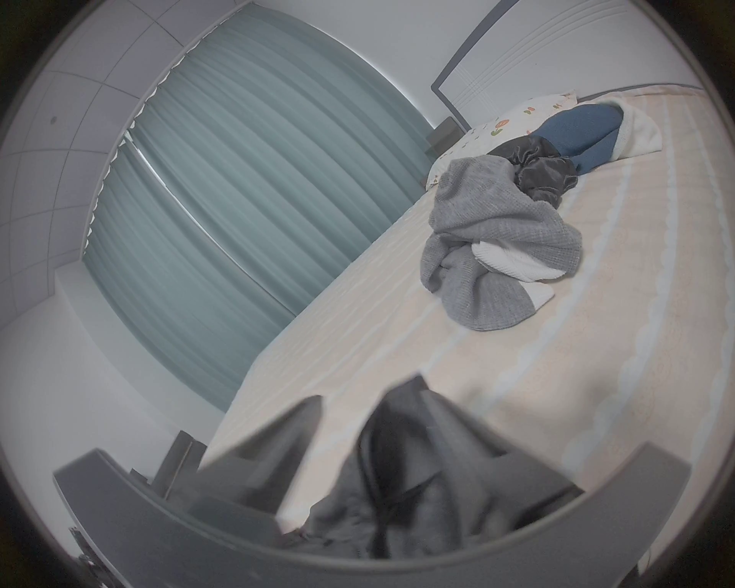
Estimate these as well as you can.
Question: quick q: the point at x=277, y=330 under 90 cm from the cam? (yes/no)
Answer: No.

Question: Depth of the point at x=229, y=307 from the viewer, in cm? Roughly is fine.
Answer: The camera is 138 cm from the point at x=229, y=307.

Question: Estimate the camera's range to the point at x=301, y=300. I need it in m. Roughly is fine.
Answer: The camera is 1.43 m from the point at x=301, y=300.

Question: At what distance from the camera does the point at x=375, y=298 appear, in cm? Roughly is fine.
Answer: 45 cm from the camera.

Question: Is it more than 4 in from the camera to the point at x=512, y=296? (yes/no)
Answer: Yes.

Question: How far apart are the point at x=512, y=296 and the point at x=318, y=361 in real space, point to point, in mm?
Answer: approx 392 mm

